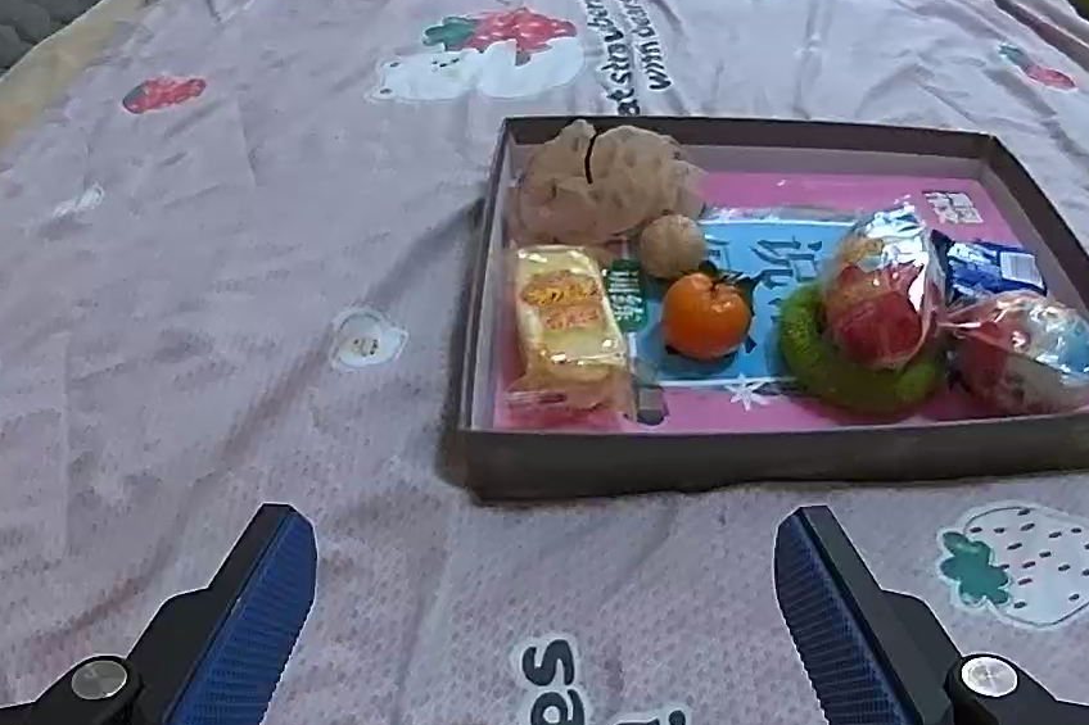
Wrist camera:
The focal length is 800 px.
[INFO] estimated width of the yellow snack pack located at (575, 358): 3.9 centimetres
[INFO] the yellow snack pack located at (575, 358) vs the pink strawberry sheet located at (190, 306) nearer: the yellow snack pack
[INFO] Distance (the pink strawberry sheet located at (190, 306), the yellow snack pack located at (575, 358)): 19.0 centimetres
